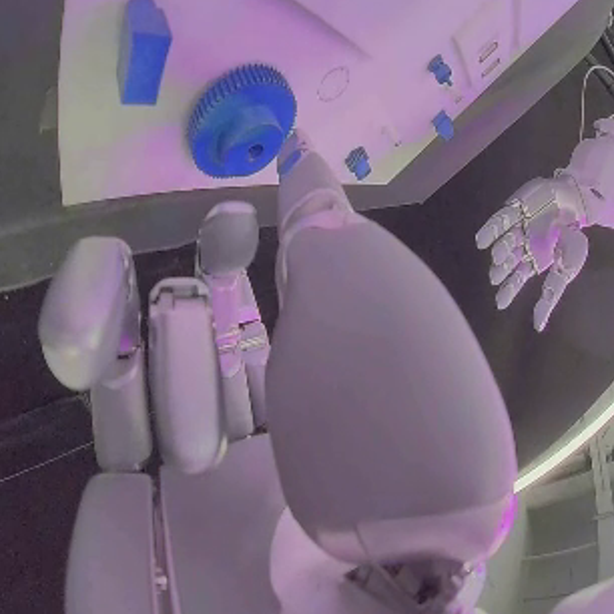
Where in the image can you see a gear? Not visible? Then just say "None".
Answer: (243, 121)
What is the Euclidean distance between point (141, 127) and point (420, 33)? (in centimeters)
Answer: 17.7
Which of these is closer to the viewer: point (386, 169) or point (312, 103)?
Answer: point (312, 103)
